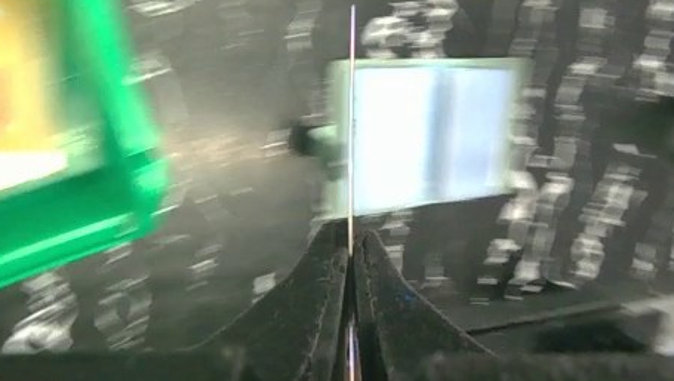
the spot at (646, 220) camera distance - 592 millimeters.
depth excess of the credit card at (351, 98) over the spot at (474, 378) - 367 millimeters.
distance camera to the spot at (142, 242) - 366 millimeters.
distance from camera to the spot at (248, 328) - 89 millimeters.
range to the spot at (212, 269) - 392 millimeters.
sensor-to-spot at (406, 169) distance - 432 millimeters.
